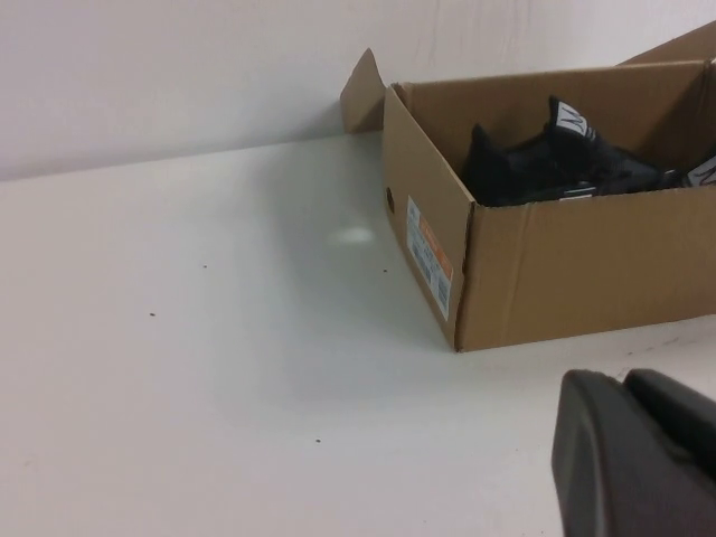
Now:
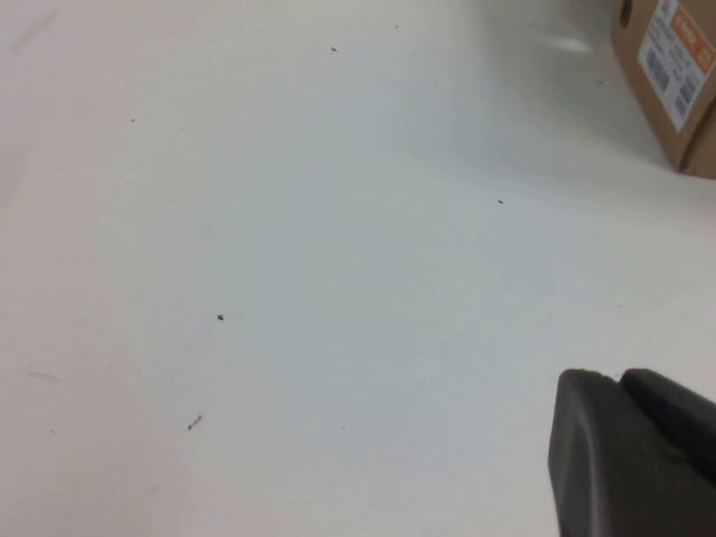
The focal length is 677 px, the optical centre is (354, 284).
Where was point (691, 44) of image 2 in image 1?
[435, 250]
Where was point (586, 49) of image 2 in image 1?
[370, 237]
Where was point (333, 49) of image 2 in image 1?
[152, 312]
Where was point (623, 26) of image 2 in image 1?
[392, 212]
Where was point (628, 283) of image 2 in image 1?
[430, 489]
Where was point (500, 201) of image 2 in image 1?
[318, 436]
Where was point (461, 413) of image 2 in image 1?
out of view
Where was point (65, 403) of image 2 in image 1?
out of view
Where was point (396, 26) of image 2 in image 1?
[204, 265]
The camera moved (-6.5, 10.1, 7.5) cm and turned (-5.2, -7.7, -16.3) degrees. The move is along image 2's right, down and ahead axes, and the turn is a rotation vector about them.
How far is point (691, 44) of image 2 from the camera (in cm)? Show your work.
Same point in image 1: (435, 250)
Lens distortion: small
Without the rotation = (435, 250) rotated by (5.2, 7.7, 16.3) degrees = (545, 225)
Disparity in y = 225 - 44 = 181 px
Pixels from centre = 225 - 284 = -59 px
Depth = (focal length · move down - pixels from centre · move ahead) / disparity = (677 · 10.1 - (-59) · 7.5) / 181 = (6837.7 - (-442.5)) / 181 = 7280.2 / 181 = 40.2 cm
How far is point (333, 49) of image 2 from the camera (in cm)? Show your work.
Same point in image 1: (152, 312)
Lens distortion: small
Without the rotation = (152, 312) rotated by (5.2, 7.7, 16.3) degrees = (255, 208)
Disparity in y = 208 - 49 = 159 px
Pixels from centre = 208 - 284 = -76 px
Depth = (focal length · move down - pixels from centre · move ahead) / disparity = (677 · 10.1 - (-76) · 7.5) / 159 = (6837.7 - (-570)) / 159 = 7407.7 / 159 = 46.6 cm
